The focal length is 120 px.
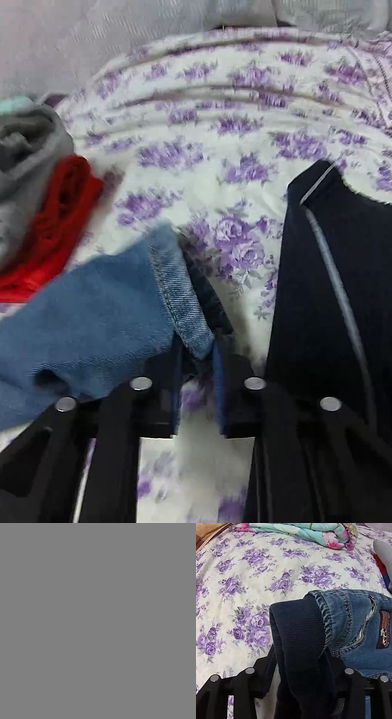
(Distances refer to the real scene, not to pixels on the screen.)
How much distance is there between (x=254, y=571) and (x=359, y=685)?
23.5cm

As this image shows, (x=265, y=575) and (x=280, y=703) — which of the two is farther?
(x=265, y=575)

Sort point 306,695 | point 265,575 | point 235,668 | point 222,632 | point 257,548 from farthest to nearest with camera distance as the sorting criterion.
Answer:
point 257,548 > point 265,575 > point 222,632 > point 235,668 > point 306,695

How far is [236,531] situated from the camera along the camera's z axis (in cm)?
30.7

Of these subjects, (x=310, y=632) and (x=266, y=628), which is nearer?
(x=310, y=632)

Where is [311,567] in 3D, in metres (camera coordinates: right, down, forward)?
(0.036, -0.111, 0.232)

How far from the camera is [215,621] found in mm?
157

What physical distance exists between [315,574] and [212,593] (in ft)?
0.64

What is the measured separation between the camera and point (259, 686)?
0.07 m

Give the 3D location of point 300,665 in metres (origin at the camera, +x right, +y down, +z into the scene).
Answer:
(0.005, 0.036, 0.094)

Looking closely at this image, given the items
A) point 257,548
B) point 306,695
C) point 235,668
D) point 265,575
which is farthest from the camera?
point 257,548

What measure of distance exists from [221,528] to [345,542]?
436 mm

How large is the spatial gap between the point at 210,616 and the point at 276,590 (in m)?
0.12

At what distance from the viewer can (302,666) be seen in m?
0.10

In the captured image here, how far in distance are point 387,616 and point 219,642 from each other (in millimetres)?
250

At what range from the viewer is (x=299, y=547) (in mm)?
266

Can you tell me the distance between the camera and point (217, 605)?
17.0cm

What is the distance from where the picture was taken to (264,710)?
0.11 meters

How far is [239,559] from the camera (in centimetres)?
22.6

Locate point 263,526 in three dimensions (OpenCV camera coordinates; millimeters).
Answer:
(-101, -300, 294)

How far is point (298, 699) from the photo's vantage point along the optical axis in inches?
3.60

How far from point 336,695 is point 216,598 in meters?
0.21

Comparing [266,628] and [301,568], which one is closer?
[266,628]
